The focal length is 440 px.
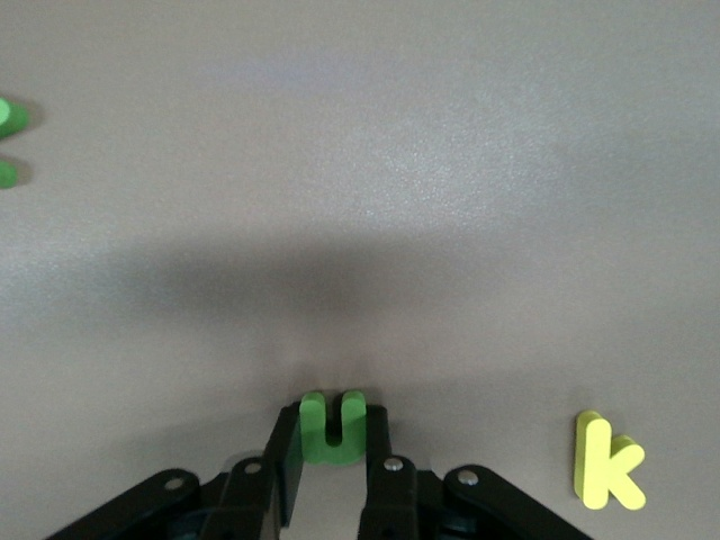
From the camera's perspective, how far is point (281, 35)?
0.145 meters

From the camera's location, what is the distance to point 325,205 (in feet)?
0.492

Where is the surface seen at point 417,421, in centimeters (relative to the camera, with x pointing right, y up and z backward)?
(2.0, -5.4, -15.7)

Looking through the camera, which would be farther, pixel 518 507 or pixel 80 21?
pixel 80 21

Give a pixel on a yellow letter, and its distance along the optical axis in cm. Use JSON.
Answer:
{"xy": [606, 461], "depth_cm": 15.0}

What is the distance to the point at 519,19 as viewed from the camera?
144 millimetres

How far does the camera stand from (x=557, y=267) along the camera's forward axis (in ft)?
0.497

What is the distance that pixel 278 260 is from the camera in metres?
0.152

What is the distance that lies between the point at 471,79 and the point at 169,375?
0.148 metres

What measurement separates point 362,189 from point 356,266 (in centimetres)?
2.6

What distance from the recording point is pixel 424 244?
0.496 ft

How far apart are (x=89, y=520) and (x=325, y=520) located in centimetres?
8.9

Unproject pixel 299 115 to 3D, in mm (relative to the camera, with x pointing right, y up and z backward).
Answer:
(-21, 53, -147)

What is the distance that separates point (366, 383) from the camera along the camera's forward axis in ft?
0.512

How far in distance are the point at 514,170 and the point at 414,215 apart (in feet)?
0.123

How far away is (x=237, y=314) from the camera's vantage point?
0.505 feet

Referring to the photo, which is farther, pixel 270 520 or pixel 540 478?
pixel 540 478

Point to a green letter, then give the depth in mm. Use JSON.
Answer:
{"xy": [333, 451], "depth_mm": 149}
